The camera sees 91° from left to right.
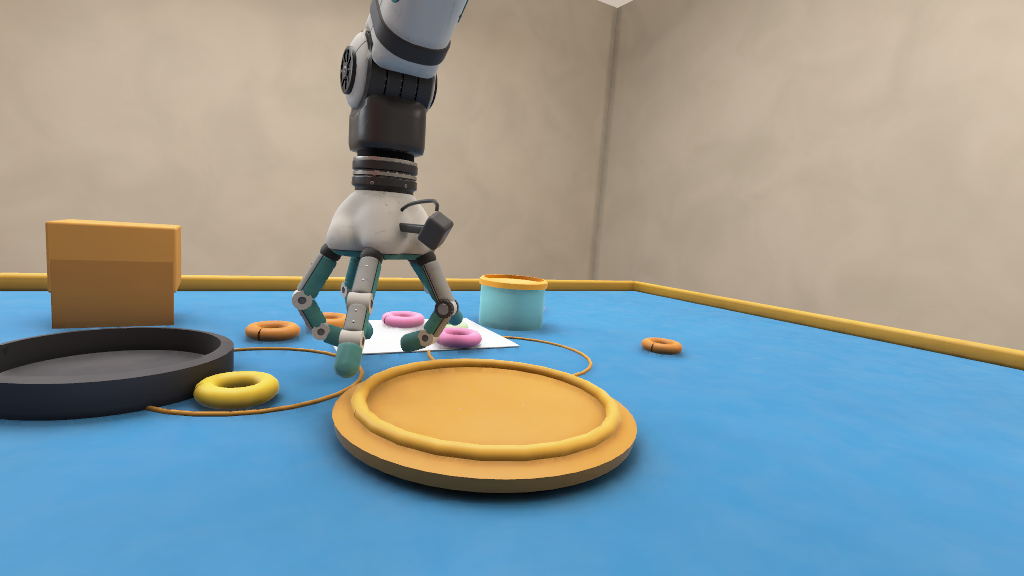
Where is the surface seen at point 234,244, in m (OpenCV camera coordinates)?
(-1.377, -0.216, 2.488)

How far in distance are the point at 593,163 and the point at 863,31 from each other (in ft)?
5.537

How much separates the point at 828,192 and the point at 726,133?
2.175ft

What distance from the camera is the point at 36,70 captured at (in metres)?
2.044

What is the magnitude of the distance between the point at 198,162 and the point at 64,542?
2.597 meters

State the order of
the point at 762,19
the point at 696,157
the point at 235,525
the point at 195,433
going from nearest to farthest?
the point at 235,525 < the point at 195,433 < the point at 762,19 < the point at 696,157

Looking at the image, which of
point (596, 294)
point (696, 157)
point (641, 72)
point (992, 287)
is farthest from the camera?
point (641, 72)

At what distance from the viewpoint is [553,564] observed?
229 millimetres

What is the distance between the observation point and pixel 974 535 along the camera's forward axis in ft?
0.915

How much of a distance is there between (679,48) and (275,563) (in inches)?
132.29

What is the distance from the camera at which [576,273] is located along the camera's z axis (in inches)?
141.57

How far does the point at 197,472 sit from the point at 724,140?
2923mm

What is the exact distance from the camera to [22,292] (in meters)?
0.752

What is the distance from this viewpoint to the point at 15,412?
0.330 m

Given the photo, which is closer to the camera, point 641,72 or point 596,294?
point 596,294

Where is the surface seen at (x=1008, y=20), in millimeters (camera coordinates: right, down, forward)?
(1732, -933, 1749)

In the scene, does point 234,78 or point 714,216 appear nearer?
point 234,78

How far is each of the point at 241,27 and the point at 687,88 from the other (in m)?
2.378

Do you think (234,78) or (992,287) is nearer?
(992,287)

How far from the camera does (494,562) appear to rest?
0.227 metres

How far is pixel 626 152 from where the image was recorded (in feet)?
11.062

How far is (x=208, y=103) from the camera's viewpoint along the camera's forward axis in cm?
235.3

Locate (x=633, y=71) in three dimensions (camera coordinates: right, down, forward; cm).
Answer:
(80.4, -143.2, 331.7)
